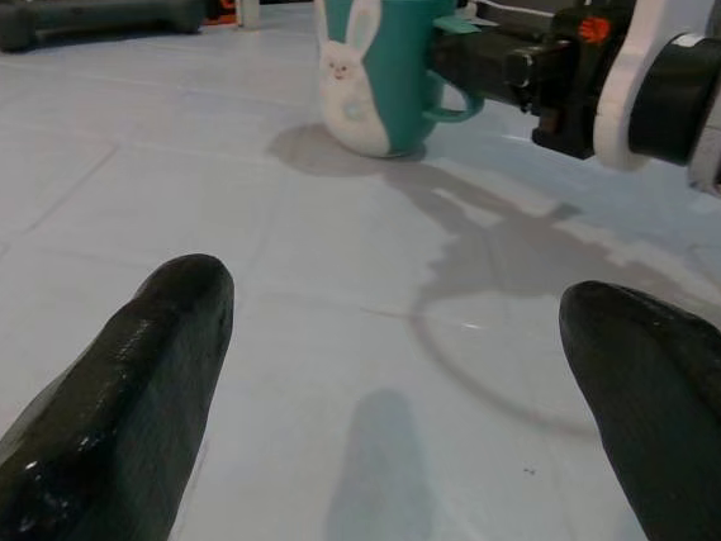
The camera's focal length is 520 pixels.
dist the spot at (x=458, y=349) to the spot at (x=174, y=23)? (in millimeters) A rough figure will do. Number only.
488
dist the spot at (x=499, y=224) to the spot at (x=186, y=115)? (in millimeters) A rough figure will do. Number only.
224
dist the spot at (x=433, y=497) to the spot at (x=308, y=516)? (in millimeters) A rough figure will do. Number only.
35
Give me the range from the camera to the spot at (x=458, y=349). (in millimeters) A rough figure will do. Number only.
191
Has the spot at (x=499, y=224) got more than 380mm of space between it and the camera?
Nope
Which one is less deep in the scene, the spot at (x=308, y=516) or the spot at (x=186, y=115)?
spot at (x=308, y=516)
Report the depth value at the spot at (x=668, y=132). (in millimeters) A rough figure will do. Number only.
179
